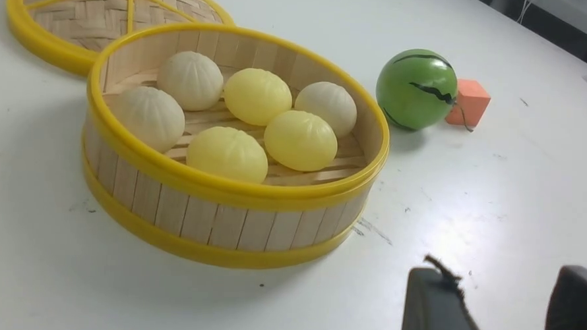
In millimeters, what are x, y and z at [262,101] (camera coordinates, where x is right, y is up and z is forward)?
(-23, 48, 454)

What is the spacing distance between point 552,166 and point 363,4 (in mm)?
368

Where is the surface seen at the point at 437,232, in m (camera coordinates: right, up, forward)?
(0.114, -0.053, 0.477)

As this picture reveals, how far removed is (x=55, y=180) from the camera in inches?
15.86

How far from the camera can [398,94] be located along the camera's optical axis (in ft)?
1.823

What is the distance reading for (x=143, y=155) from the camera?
1.154ft

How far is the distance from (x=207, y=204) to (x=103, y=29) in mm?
259

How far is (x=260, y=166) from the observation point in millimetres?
392

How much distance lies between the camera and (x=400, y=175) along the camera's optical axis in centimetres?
52.8

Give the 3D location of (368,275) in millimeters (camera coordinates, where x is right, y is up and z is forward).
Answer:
(52, -77, 415)

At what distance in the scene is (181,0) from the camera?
0.620m

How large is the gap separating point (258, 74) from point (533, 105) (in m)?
0.409

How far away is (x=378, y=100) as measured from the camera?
0.583 m

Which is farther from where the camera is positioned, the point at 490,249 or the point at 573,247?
the point at 573,247

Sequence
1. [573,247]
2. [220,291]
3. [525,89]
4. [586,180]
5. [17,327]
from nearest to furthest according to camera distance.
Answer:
[17,327] → [220,291] → [573,247] → [586,180] → [525,89]

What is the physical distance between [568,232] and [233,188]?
1.086 feet

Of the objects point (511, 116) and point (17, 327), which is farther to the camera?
point (511, 116)

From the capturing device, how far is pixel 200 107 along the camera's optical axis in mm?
457

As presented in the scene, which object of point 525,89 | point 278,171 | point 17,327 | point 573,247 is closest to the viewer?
point 17,327

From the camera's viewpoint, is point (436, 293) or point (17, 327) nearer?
point (436, 293)

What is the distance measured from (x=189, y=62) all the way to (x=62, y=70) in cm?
13.2

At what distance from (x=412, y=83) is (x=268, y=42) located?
13.7 cm

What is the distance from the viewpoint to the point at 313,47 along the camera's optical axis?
2.270ft
